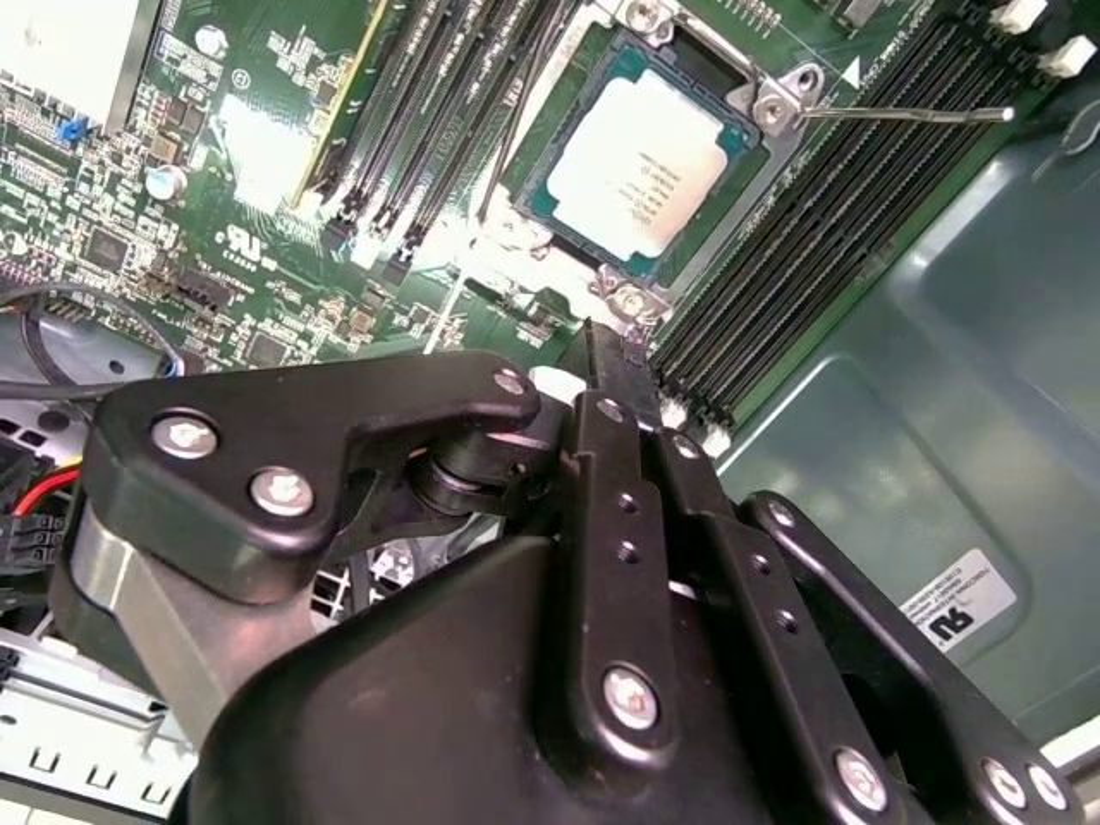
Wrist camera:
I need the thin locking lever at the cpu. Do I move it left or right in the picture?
left

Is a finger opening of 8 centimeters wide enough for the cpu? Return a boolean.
True

